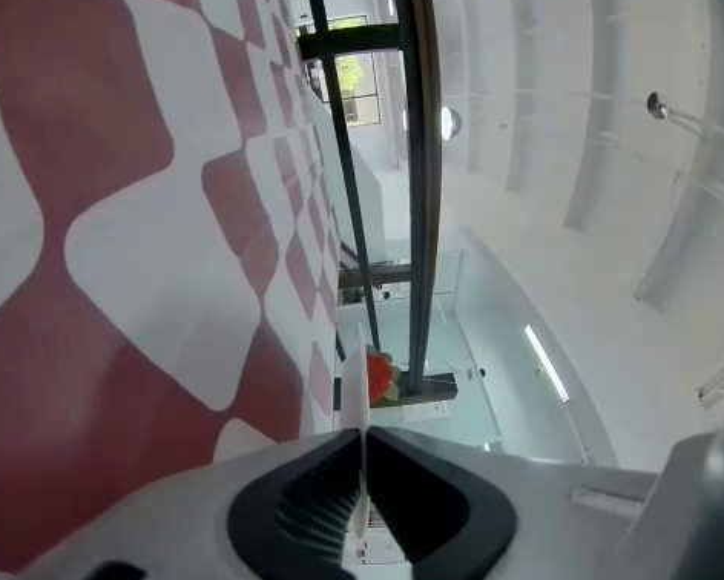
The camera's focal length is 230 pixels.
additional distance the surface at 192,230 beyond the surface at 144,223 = 4.0 cm
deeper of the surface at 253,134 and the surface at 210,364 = The surface at 253,134
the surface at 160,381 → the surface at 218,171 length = 15.9 cm
